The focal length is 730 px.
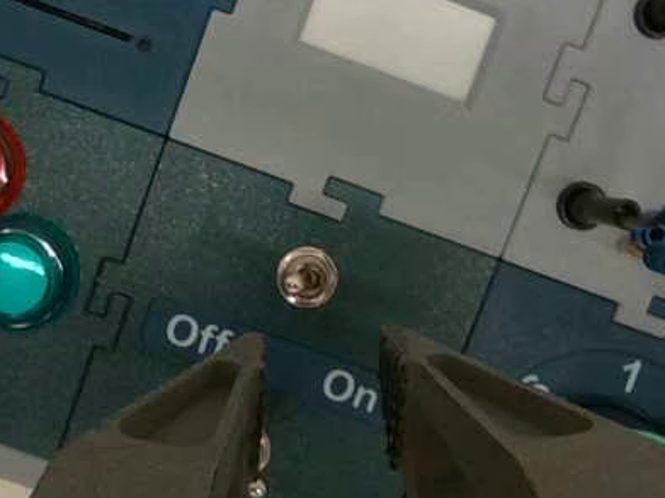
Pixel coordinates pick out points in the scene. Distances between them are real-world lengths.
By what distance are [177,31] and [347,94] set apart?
0.050m

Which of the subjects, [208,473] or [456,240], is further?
[456,240]

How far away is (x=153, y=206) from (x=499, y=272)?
100 mm

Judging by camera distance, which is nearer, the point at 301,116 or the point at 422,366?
the point at 422,366

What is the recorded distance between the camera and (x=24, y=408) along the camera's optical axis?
0.669ft

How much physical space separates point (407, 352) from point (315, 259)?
0.082 meters

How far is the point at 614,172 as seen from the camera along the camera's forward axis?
209 millimetres

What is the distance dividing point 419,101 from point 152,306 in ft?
0.311

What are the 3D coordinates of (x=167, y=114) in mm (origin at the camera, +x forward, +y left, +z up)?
(197, 46, 37)

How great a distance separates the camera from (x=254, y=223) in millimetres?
203

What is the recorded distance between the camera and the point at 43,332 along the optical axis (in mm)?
201

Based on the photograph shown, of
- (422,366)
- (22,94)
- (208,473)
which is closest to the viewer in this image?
(208,473)

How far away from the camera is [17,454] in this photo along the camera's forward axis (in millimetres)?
206

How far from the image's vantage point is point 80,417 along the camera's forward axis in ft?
0.675

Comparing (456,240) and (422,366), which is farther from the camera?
(456,240)

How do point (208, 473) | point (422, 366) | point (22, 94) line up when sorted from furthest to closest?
point (22, 94)
point (422, 366)
point (208, 473)

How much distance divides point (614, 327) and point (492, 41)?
0.293 feet

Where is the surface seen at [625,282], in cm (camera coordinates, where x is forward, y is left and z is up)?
(21.4, -8.3, -1.0)

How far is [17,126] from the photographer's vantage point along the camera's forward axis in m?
0.193

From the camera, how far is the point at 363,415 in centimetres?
21.3

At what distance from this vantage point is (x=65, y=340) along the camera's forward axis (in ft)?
0.664

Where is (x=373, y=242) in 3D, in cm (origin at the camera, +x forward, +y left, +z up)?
(20.6, -1.1, 0.2)
